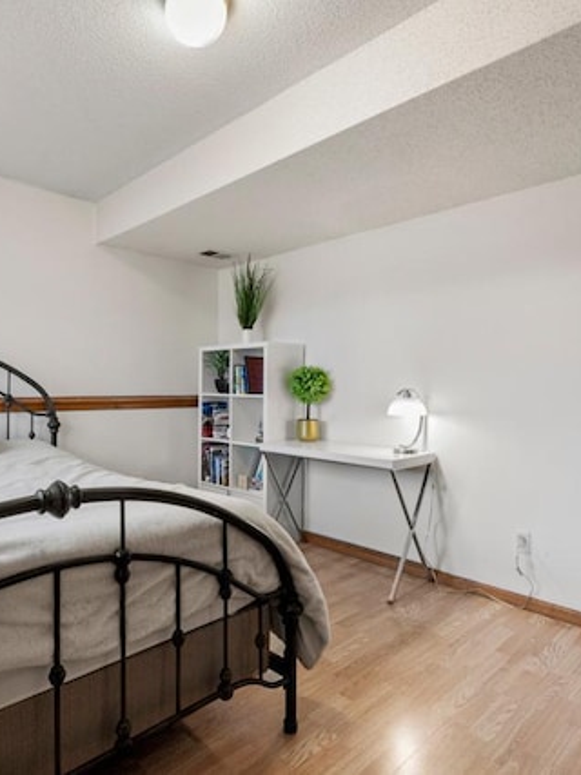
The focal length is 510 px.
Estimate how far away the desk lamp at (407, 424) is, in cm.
280.1
